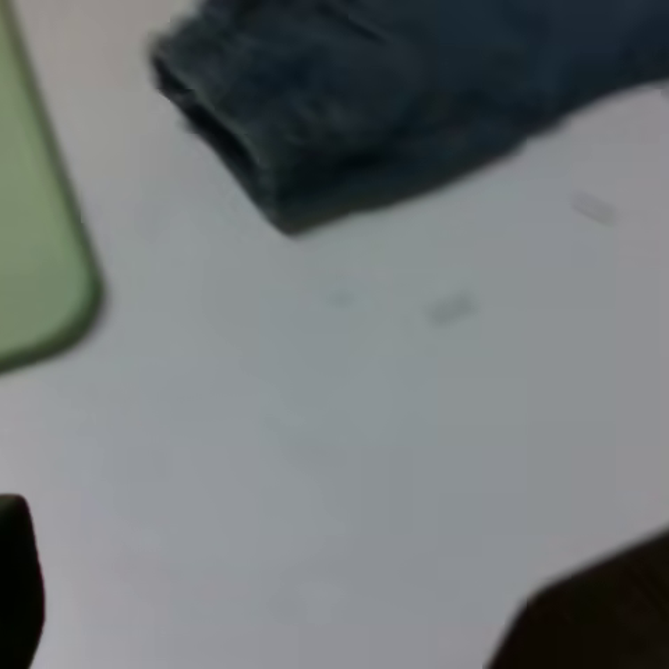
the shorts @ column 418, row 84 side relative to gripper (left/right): right
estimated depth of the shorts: 44.7 cm
